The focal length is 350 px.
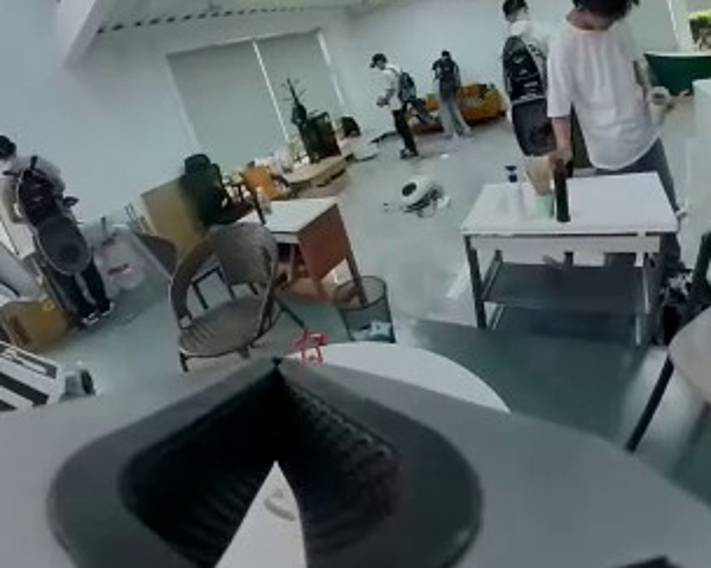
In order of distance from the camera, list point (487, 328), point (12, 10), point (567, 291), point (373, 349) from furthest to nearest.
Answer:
1. point (12, 10)
2. point (487, 328)
3. point (567, 291)
4. point (373, 349)

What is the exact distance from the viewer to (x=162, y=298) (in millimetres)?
2835

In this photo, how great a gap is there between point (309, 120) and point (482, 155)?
2.510 meters

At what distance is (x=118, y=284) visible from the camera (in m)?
3.092

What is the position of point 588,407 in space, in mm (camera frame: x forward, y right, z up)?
(1155, 787, -446)

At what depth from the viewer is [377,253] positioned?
2.997 m

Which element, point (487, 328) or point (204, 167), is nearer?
point (487, 328)

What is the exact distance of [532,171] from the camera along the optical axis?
1119 mm

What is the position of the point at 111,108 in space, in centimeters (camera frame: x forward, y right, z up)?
(308.6, -280.1, 191.4)

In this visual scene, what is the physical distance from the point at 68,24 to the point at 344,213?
3.541 m

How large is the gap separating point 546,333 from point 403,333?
63.0 centimetres

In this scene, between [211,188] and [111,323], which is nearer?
[111,323]

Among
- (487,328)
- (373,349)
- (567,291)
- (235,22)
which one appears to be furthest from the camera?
(235,22)

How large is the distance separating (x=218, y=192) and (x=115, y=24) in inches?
97.06

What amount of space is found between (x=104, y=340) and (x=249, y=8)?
4.696 metres

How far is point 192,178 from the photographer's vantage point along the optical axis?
12.915 ft

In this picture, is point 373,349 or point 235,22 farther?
point 235,22

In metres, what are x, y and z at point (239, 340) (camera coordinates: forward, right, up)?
(1.274, -0.415, -0.217)

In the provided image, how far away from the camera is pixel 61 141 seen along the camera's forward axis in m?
2.773

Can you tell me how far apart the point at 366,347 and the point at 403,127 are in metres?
4.876

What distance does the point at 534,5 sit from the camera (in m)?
4.156

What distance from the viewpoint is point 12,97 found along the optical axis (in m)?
2.247

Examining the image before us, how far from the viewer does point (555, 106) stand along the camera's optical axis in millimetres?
1287
